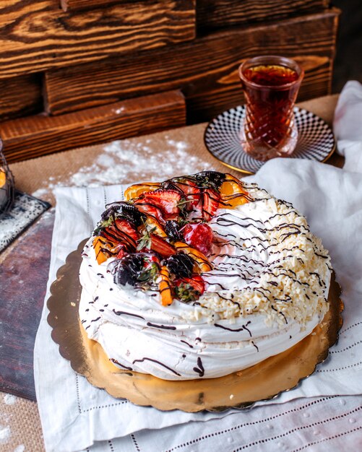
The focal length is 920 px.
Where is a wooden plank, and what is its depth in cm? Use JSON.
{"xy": [188, 63], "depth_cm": 123.2}
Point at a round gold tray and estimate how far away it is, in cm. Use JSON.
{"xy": [188, 390], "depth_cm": 81.5}
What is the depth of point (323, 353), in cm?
84.3
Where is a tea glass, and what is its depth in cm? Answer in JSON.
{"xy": [269, 106], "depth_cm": 108.2}
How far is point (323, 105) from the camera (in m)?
1.240
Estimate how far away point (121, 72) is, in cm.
119.7
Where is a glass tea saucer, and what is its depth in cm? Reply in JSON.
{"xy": [244, 163], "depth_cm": 110.7}
